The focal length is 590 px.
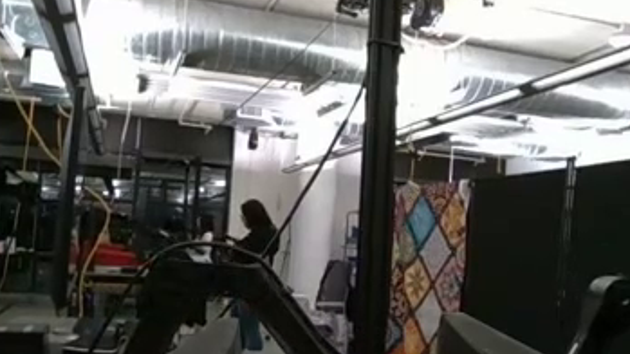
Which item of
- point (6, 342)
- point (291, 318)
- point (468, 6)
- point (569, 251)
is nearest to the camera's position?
point (291, 318)

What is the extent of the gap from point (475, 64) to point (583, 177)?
179.0cm

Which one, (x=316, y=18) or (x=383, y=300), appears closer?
(x=383, y=300)

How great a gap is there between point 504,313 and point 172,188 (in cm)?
332.6

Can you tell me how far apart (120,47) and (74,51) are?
74.7 centimetres

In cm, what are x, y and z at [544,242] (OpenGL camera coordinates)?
(124.1, -36.3, -322.4)

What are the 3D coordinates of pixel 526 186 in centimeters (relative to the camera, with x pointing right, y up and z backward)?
(122.1, -6.4, -347.3)

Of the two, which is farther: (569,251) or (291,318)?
(569,251)

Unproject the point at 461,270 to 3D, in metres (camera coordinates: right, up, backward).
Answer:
(0.907, -0.585, -3.666)

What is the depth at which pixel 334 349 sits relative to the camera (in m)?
0.629

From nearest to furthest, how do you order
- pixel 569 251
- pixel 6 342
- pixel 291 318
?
pixel 291 318, pixel 6 342, pixel 569 251

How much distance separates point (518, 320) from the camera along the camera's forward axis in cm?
326.0

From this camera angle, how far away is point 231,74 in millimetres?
4969

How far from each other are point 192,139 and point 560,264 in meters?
3.671

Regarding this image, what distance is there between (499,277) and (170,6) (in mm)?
2845

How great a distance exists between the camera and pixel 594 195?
9.861 ft

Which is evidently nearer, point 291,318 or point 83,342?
point 291,318

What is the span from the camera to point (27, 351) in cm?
112.9

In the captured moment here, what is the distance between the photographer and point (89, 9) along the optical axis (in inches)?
157.44

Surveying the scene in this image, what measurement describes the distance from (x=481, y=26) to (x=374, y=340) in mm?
4048

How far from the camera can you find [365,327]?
740 mm

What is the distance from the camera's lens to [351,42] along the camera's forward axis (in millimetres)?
4511

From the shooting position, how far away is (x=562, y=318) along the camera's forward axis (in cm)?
299.0
